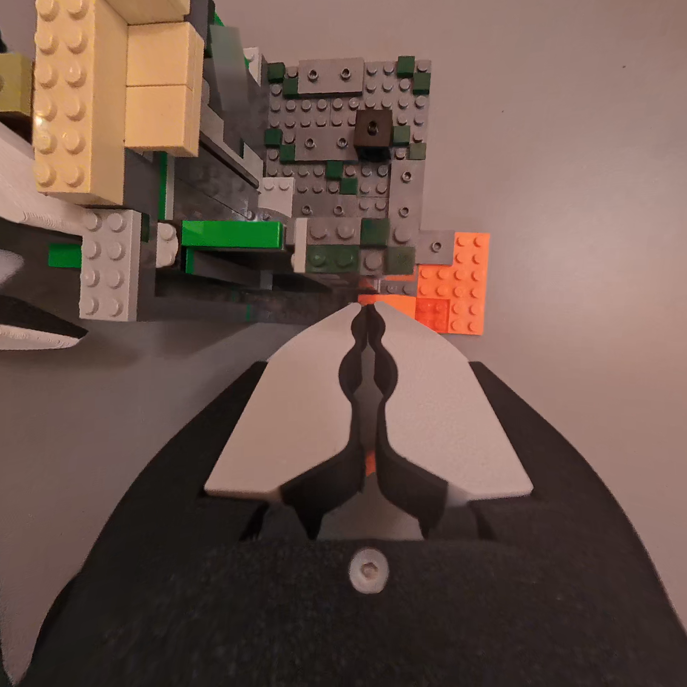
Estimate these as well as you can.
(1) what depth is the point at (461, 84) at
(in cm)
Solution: 15.6 cm
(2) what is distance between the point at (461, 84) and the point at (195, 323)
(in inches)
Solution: 7.2 in
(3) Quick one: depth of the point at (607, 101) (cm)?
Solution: 14.2 cm
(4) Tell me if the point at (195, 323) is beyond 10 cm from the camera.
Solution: Yep
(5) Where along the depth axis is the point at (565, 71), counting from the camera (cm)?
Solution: 14.5 cm
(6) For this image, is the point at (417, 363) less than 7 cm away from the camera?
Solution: Nope
